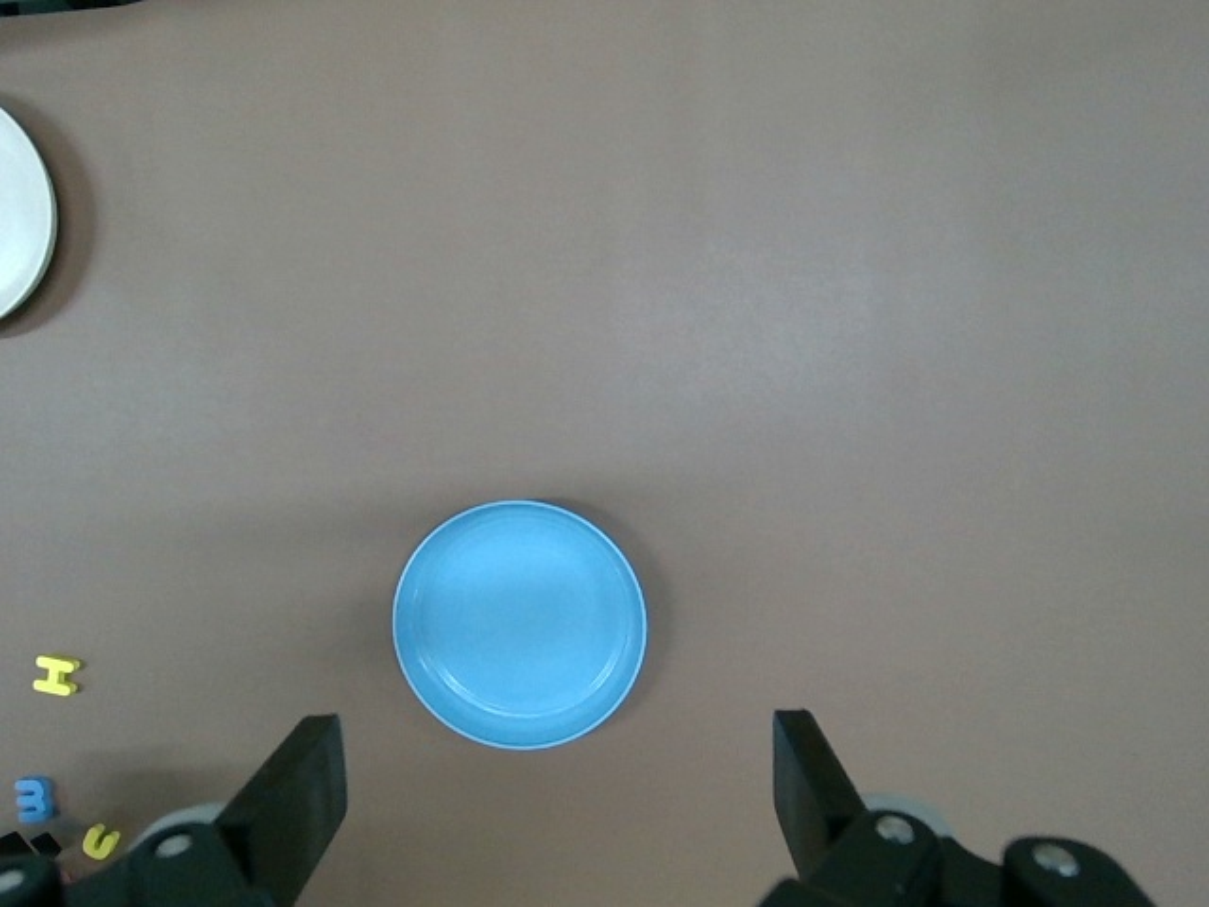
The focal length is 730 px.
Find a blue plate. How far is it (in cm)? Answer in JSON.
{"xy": [520, 624], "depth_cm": 58.4}
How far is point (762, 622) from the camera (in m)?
0.58
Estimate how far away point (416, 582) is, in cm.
57.6
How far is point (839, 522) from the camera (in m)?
0.57
